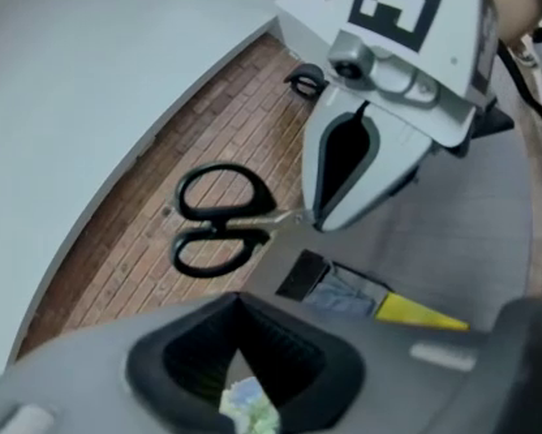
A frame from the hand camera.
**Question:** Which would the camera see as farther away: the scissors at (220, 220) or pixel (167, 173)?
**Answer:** Pixel (167, 173)

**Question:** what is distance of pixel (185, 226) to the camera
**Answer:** Roughly 0.752m

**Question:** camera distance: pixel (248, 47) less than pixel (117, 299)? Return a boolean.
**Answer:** False

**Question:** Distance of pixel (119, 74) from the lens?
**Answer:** Roughly 0.508m

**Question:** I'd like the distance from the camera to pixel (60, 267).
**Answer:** Roughly 0.525m

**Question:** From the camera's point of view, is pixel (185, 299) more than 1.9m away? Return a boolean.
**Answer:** False

